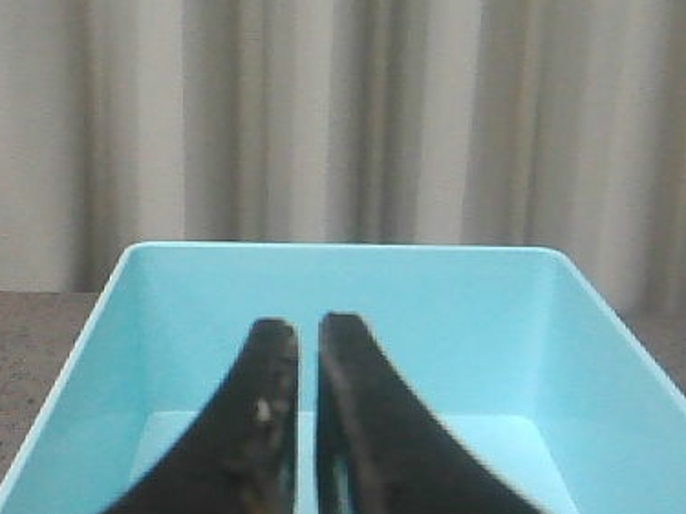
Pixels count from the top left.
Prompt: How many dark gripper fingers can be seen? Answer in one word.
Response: Two

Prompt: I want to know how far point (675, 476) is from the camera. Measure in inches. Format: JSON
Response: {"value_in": 13.8}

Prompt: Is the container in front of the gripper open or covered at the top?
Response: It is open at the top.

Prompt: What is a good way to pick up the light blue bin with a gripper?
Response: Grip it firmly by one of its rim edges and lift slowly, keeping it level.

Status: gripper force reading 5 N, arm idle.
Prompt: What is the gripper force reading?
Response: The gripper force reading is 5 N.

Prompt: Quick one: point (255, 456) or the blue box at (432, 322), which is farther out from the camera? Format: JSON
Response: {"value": "blue box at (432, 322)"}

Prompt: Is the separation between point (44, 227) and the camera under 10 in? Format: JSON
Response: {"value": false}

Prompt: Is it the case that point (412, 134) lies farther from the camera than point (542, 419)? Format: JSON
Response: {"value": true}

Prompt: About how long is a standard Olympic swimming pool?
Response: 50 metres

